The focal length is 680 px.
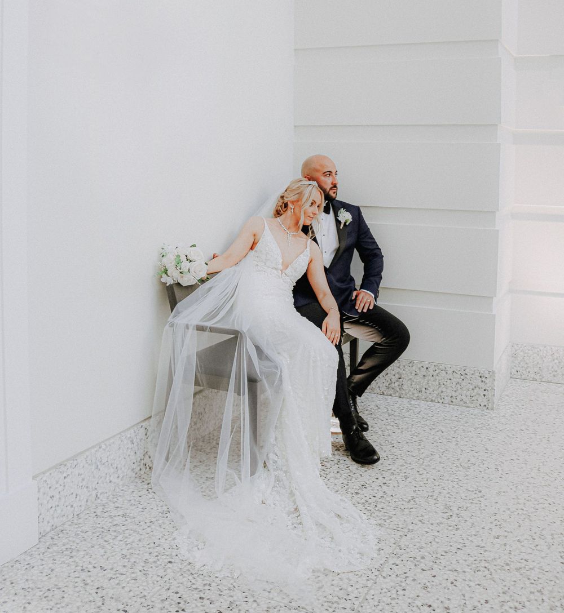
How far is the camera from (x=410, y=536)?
239 centimetres

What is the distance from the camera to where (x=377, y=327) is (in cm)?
367

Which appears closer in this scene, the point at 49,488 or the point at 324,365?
the point at 49,488

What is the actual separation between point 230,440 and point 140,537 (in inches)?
19.1

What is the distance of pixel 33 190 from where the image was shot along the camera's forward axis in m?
2.19

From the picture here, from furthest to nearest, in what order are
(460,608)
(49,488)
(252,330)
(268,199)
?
(268,199) > (252,330) > (49,488) > (460,608)

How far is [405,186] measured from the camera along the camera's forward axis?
12.7ft

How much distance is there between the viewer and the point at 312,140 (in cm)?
409

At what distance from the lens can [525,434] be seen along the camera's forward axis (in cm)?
346

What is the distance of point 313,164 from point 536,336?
1.85 meters

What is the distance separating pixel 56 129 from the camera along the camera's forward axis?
2262 mm

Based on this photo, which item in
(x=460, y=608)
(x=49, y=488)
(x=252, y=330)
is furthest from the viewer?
(x=252, y=330)

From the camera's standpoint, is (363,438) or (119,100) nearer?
(119,100)

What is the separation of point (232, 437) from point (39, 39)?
161 centimetres

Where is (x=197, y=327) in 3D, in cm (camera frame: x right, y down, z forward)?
(-34, 8, 274)

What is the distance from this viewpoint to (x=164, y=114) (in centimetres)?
280

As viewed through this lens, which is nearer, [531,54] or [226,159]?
[226,159]

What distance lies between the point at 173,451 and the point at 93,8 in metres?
1.66

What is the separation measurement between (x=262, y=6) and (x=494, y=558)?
2.87 metres

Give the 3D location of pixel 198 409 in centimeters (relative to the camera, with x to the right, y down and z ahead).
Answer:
(-38, 47, 307)

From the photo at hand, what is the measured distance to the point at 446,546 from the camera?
2.32 metres

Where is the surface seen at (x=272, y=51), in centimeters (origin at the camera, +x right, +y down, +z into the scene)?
(-5, -140, 374)

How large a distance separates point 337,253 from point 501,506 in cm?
157
